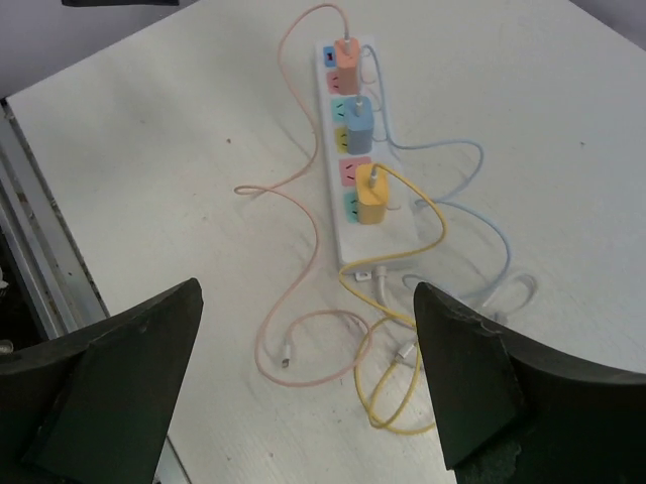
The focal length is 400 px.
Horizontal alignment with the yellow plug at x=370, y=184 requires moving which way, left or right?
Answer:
It's right for the yellow plug at x=370, y=184.
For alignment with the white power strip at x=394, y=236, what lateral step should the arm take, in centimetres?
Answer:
7.4 centimetres right, more or less.
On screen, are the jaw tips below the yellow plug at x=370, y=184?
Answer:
Yes.
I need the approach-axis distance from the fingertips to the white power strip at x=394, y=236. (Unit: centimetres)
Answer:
Something like 17.1 centimetres.
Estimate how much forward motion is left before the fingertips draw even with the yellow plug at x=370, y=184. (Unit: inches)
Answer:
The yellow plug at x=370, y=184 is 7.6 inches ahead.
